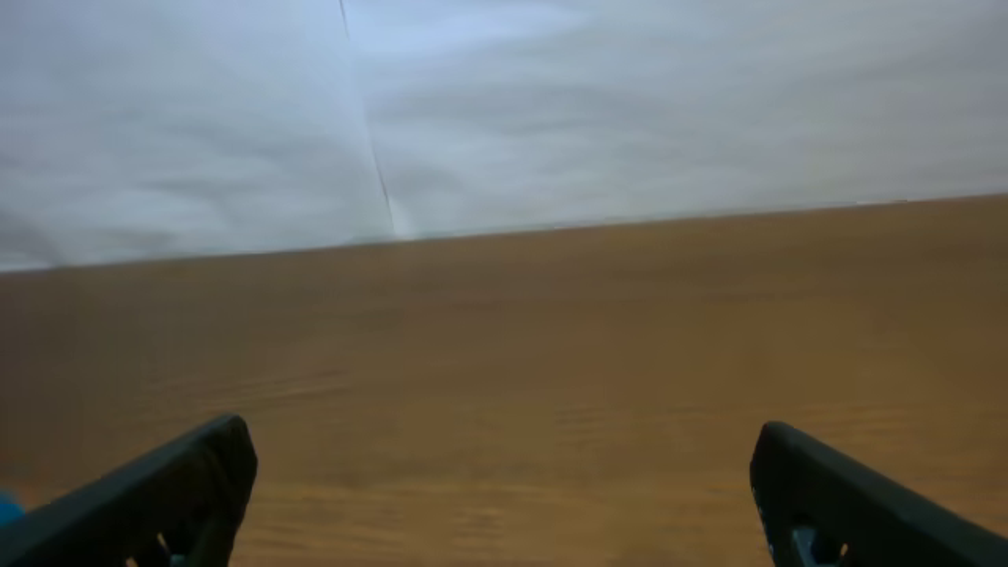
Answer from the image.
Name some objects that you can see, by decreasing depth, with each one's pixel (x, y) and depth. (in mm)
- white sheet: [131, 129]; 650 mm
- white sheet: [485, 115]; 598 mm

